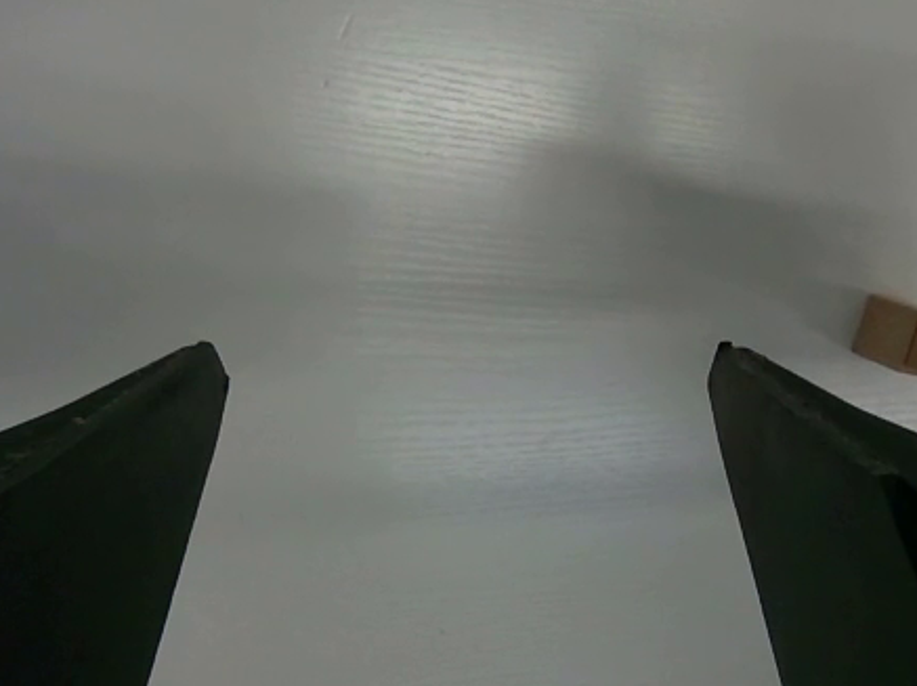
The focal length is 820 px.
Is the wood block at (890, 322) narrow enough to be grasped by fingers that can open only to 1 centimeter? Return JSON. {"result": false}
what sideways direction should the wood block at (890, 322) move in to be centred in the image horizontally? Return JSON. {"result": "left"}
